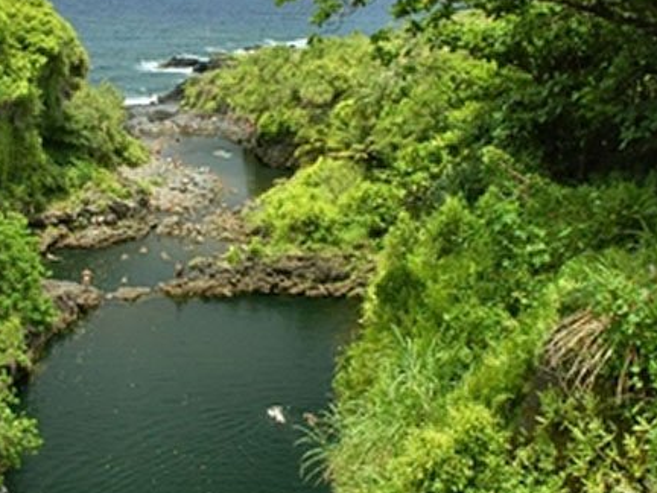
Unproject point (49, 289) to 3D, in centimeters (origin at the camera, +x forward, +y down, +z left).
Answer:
(3112, 149, 949)

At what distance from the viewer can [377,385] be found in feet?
44.6

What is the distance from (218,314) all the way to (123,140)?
69.1 feet

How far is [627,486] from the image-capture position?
367 inches

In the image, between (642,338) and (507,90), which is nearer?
(642,338)

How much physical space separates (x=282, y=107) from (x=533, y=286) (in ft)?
139

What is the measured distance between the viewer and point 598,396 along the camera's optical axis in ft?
32.1

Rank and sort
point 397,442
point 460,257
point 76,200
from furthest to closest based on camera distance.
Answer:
point 76,200 → point 460,257 → point 397,442

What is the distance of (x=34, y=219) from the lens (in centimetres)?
3888

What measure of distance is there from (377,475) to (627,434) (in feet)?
10.4

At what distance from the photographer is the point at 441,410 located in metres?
11.8

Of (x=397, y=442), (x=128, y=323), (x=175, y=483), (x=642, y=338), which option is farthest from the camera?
(x=128, y=323)

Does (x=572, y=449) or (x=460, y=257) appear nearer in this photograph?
(x=572, y=449)

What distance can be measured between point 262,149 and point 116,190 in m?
14.0

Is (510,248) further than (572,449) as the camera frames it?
Yes

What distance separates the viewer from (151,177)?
48.3m

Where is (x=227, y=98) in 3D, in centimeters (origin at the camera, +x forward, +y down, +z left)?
(6631, -1063, 724)

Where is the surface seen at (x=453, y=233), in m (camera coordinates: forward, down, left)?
(15.33, -0.22, -1.97)

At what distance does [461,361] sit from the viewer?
1269 cm

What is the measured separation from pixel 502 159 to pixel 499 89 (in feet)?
8.29

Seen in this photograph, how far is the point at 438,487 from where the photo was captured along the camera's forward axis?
995cm

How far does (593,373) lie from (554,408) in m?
0.54

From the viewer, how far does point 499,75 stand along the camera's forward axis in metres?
17.6
